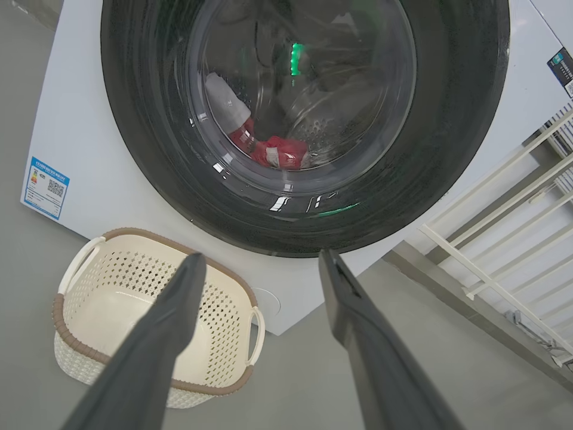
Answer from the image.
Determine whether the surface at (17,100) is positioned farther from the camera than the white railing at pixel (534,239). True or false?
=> false
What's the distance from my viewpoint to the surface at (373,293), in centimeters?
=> Roughly 113.0cm from the viewpoint.
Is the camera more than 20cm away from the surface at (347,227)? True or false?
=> true
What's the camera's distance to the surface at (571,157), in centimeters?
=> 127.9cm or so.
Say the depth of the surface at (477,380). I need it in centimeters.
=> Approximately 118.2cm.
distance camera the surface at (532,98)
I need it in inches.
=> Roughly 14.5in.
